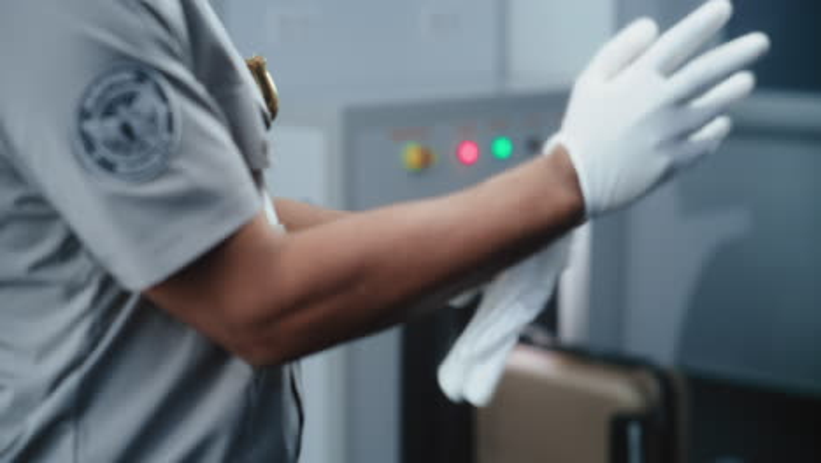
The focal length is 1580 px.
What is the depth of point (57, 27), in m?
1.112
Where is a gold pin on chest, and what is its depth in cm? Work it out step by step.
Position in the image: (265, 85)
Opposite edges: (255, 56), (276, 116)
Apparent span = sqrt((276 - 255)**2 + (116 - 56)**2) = 64 px
True span ~ 5.5 cm
Distance from the camera = focal length * true span / apparent span = 1580 * 5.5 / 64 = 135.8 cm
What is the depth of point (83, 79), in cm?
111.2
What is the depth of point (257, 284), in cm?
115.2
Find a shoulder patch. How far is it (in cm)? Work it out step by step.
Position in the image: (127, 123)
Opposite edges: (123, 179), (132, 65)
Apparent span = sqrt((132 - 123)**2 + (179 - 65)**2) = 114 px
True span ~ 8.1 cm
Distance from the camera = focal length * true span / apparent span = 1580 * 8.1 / 114 = 112.3 cm
